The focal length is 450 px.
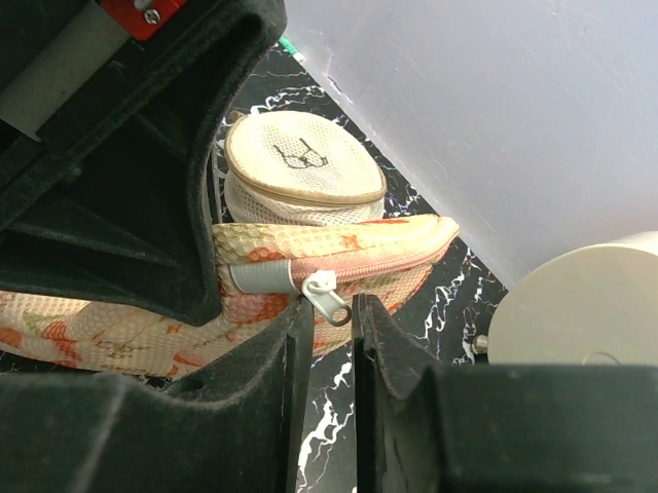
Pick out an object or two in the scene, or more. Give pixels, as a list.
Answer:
- round mesh pouch (302, 159)

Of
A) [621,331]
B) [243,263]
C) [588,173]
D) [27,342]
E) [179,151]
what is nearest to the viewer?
[179,151]

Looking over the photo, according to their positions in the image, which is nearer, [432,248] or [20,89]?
[20,89]

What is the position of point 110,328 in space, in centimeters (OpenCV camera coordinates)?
(-8.1, 3.1, 17.1)

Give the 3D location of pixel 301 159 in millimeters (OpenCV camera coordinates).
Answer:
(-26, -85, 443)

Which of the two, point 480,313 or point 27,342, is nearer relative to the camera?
point 27,342

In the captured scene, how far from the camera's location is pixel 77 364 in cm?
19.5

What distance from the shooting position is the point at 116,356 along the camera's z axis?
184 mm

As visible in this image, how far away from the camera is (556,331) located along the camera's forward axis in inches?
16.68

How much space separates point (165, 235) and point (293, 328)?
4.3cm

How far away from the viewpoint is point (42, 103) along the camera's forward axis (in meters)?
0.078

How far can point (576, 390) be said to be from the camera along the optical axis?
32mm

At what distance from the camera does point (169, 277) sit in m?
0.138

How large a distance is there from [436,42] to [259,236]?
1.870 ft

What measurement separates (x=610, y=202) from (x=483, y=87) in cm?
22.7

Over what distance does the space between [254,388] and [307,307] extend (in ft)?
0.199

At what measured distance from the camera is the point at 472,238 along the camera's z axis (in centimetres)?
66.7

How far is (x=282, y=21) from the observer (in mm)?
82
